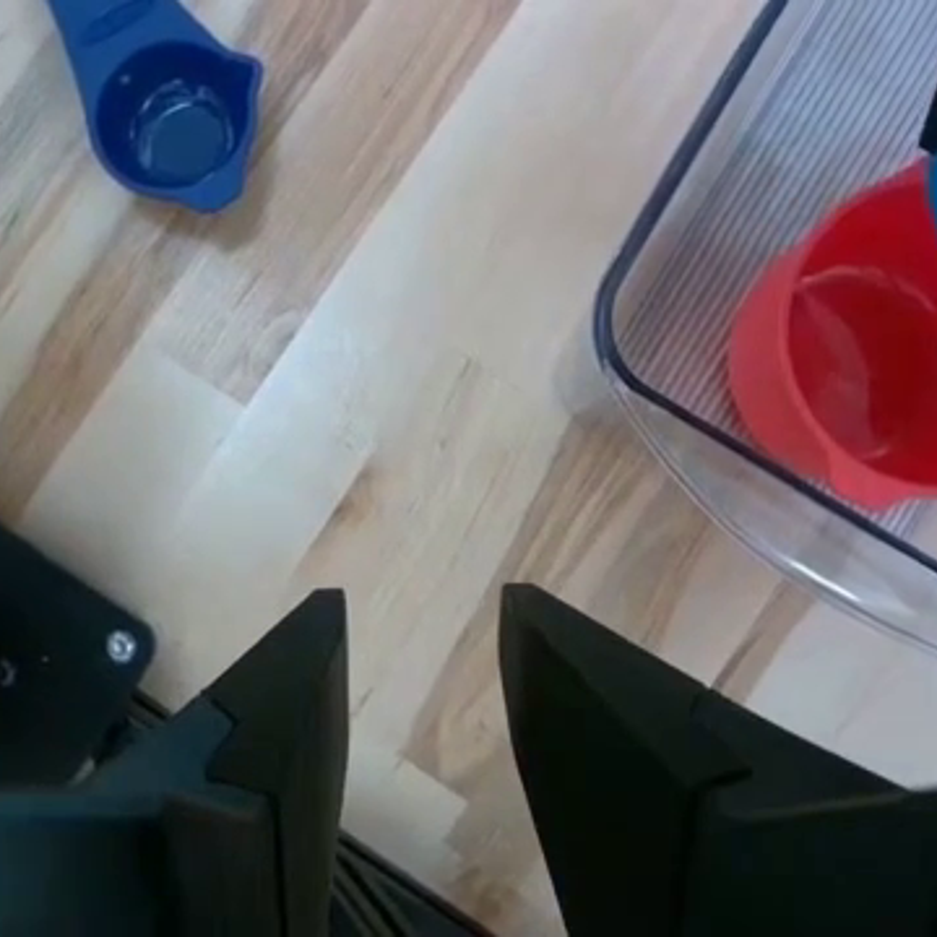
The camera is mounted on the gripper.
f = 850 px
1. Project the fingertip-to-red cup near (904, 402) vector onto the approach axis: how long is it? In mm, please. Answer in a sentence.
The gripper's remaining advance to be level with the red cup near (904, 402) is 159 millimetres.
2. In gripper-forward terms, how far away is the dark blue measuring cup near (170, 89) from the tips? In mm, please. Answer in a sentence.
Depth-wise, along the approach, the dark blue measuring cup near (170, 89) lies in front of the fingers by 209 millimetres.
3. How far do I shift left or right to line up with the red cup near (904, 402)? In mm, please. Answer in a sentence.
The left-right offset of the red cup near (904, 402) with respect to the end effector is 166 millimetres to the right.
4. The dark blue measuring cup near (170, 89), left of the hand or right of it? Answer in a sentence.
Relative to the gripper, the dark blue measuring cup near (170, 89) is on the left.
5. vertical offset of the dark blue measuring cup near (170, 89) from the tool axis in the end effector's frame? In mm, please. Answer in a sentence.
According to the wrist camera, the dark blue measuring cup near (170, 89) sits relative to the claw's center line at 81 millimetres up.
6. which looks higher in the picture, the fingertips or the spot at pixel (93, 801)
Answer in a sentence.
The fingertips are higher in the picture.
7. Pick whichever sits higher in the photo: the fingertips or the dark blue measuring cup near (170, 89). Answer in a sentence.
The dark blue measuring cup near (170, 89) is higher in the photo.
